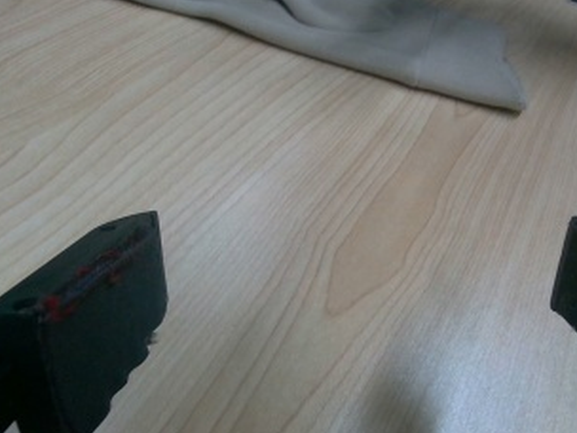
Q1. Of the two, the spot at 61,207 and the spot at 352,42, which is closest to the camera?
A1. the spot at 61,207

Q2. Of the two, the spot at 446,126 and the spot at 278,310, which is closest to the camera?
A2. the spot at 278,310

Q3. Of the two, the spot at 456,177 and the spot at 306,310, which is closest to the camera?
A3. the spot at 306,310

Q4. the depth at the spot at 384,325? Roughly is fine.
A4. 13 cm

Q5. Checking: how far is the spot at 456,177 from the spot at 278,310? Roughly is fine.
A5. 10 cm

Q6. The spot at 61,207 and the spot at 384,325: distance? Roughly is fine.
A6. 12 cm

